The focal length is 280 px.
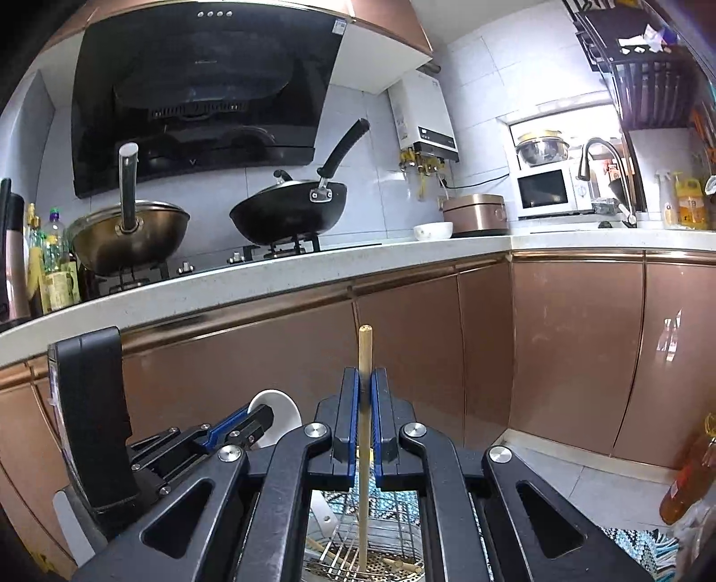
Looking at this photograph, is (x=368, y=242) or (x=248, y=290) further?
(x=368, y=242)

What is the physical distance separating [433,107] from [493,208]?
65.1cm

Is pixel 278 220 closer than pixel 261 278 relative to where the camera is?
No

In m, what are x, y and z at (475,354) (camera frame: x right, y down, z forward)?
(0.295, 0.131, 0.687)

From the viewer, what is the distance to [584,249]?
573 millimetres

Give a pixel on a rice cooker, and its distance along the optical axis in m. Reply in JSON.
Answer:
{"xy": [476, 213], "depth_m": 1.125}

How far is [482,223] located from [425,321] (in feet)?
2.632

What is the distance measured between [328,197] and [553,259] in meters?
0.650

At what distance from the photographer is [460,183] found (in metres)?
1.397

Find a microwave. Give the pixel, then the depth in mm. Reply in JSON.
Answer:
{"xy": [544, 189], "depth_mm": 1024}

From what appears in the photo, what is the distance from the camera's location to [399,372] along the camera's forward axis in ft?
1.732

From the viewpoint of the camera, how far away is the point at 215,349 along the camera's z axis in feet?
1.087

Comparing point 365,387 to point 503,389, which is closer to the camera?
point 365,387

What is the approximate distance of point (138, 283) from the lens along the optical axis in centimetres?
45.9

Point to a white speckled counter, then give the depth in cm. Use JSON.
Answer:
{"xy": [269, 277], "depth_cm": 36.5}

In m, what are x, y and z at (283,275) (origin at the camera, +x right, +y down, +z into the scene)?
(-0.113, -0.042, 0.377)

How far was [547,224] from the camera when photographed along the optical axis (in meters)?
1.084

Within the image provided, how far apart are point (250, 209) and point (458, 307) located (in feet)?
1.770

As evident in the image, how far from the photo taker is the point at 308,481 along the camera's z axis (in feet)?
0.212

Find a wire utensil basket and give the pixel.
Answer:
(339,545)

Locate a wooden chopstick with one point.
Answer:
(364, 348)

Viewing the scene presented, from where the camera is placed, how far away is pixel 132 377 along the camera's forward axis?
10.23 inches
